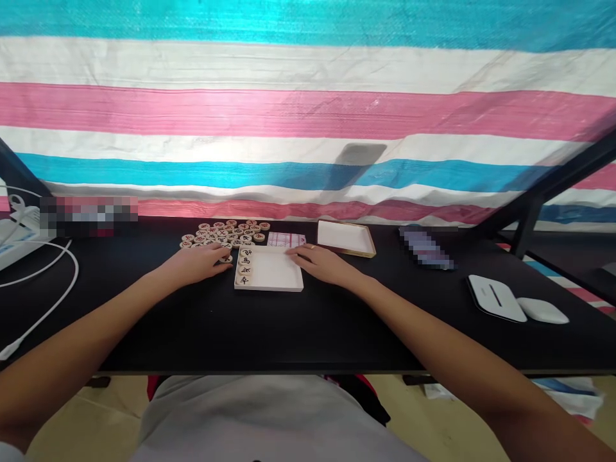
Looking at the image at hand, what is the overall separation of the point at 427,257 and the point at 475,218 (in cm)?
25.9

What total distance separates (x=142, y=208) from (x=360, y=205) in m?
0.530

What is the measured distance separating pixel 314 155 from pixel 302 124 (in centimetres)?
6.8

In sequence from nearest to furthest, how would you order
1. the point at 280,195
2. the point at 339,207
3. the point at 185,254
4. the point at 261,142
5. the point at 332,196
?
the point at 185,254 < the point at 261,142 < the point at 280,195 < the point at 332,196 < the point at 339,207

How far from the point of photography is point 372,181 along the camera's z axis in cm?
48.6

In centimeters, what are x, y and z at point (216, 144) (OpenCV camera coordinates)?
(-14.8, -18.8, 30.8)

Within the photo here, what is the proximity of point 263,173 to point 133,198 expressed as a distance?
32.1 cm

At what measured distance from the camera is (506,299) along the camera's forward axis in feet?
1.579

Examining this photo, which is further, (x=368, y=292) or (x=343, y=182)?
(x=343, y=182)

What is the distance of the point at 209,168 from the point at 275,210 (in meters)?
0.196

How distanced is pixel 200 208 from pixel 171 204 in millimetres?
68

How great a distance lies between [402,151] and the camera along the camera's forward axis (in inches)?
17.39

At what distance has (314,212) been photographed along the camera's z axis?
54.1cm

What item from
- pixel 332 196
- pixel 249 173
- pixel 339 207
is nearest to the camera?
pixel 249 173

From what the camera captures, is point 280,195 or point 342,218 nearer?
point 280,195

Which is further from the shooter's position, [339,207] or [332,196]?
[339,207]

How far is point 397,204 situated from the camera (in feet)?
1.902

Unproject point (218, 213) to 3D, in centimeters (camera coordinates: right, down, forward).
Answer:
(-23.0, -6.1, 49.3)

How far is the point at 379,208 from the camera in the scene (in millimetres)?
586

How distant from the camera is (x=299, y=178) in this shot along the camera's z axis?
16.32 inches

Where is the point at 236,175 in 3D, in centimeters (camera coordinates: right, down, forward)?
(-14.1, -14.6, 38.3)

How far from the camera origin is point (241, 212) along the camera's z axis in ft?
1.657

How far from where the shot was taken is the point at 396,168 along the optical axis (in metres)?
0.472
